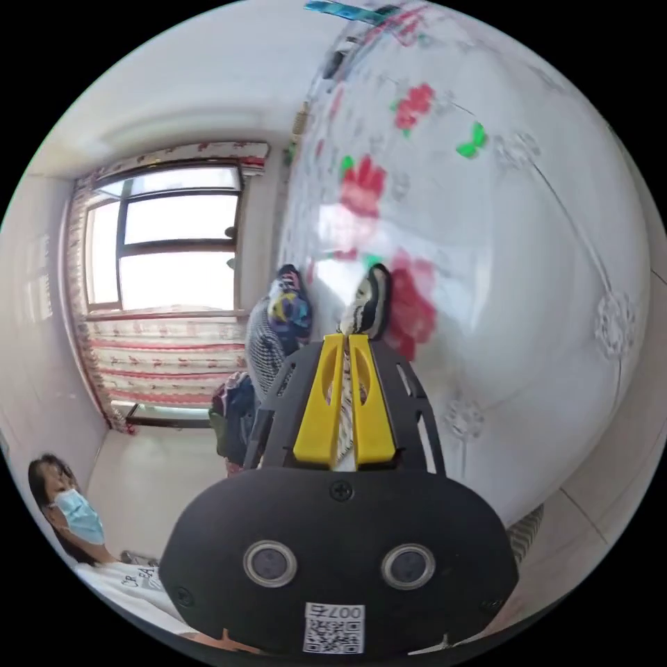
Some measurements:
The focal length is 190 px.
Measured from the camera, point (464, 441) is 4.7 in away.
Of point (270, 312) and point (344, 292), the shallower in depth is point (344, 292).
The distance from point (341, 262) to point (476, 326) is 10.1 in.
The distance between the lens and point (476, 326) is 4.5 in.
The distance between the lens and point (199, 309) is 59.3 in.
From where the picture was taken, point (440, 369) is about 5.7 in away.
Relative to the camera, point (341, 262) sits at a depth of 12.6 in.
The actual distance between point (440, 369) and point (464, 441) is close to 2.4 in.
